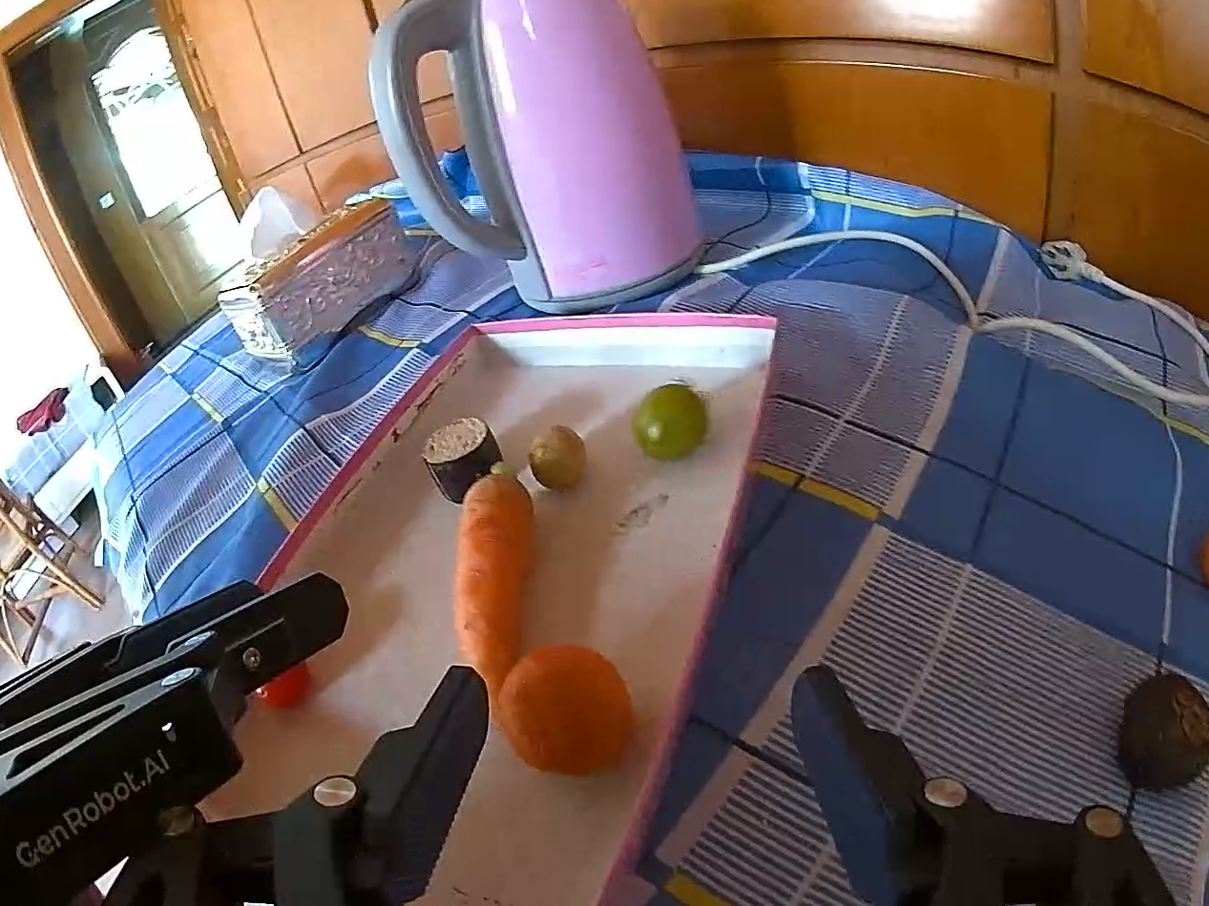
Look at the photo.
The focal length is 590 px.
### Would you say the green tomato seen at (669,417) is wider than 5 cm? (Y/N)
N

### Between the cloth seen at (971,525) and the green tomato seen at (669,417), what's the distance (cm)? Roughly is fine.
13

